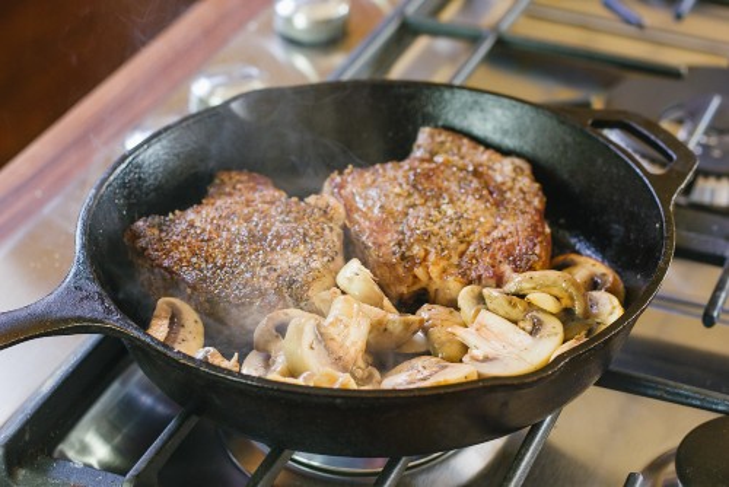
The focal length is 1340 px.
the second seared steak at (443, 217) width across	12.6 centimeters.
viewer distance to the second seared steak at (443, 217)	75.6 centimeters.
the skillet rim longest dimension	27.5 centimeters.
